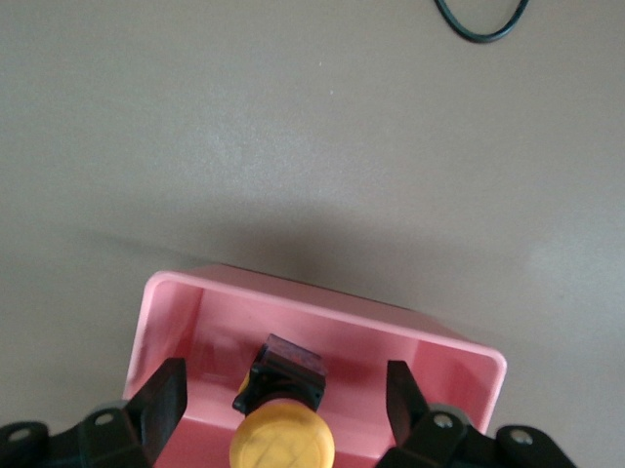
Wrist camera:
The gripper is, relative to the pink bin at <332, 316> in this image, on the left.
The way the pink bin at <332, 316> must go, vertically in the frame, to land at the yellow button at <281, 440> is down.
